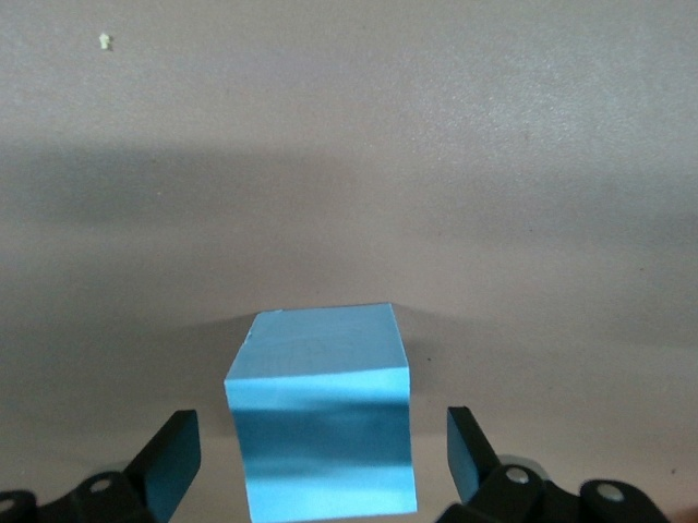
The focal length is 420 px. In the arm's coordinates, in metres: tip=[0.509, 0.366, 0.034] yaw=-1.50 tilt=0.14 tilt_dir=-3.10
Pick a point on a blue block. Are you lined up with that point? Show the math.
Blue block: at (323, 420)
Where the gripper would land: (323, 416)
Gap right in the image: about 0.001 m
Gap up in the image: about 0.017 m
Image right, in the arm's axes = (cos(yaw), sin(yaw)) = (cos(-1.50), sin(-1.50)) = (0.071, -0.997)
Image up, in the arm's axes = (-sin(yaw), cos(yaw)) = (0.997, 0.071)
Move = gap right * image right + gap up * image up = 0.001 * (0.071, -0.997) + 0.017 * (0.997, 0.071) = (0.017, 0.000) m
Goal = tip + move = (0.509, 0.366) + (0.017, 0.000) = (0.526, 0.366) m
Length of the move = sqrt(0.017^2 + 0.000^2) = 0.017 m
Lined up (within 0.02 m)? 0.017 < 0.02, so yes
